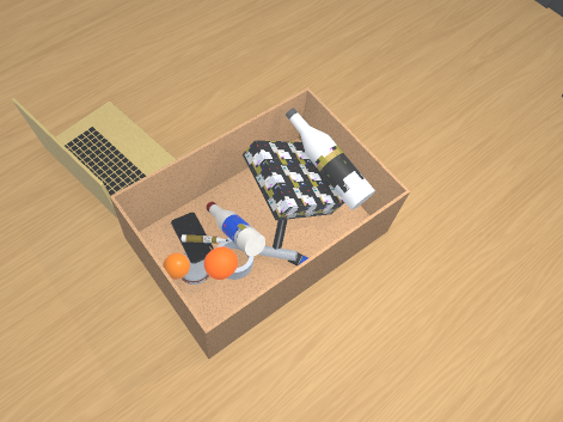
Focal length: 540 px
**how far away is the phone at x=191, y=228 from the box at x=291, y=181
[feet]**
1.0 feet

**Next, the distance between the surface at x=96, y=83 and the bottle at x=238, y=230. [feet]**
2.4 feet

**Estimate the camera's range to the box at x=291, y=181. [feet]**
4.3 feet

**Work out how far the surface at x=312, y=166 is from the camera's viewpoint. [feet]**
4.6 feet

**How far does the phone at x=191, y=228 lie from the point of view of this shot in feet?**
4.7 feet

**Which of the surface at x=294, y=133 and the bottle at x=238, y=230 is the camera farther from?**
the surface at x=294, y=133

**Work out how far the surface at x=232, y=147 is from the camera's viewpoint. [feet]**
4.7 feet

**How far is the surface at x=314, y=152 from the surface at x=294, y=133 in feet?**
0.9 feet

